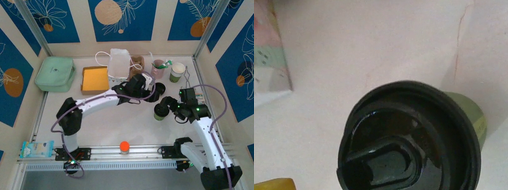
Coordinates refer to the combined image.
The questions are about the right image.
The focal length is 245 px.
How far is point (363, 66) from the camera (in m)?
0.284
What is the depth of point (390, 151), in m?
0.132
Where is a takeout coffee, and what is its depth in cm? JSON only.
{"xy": [409, 154], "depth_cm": 12.6}
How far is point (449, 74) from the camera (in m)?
0.239
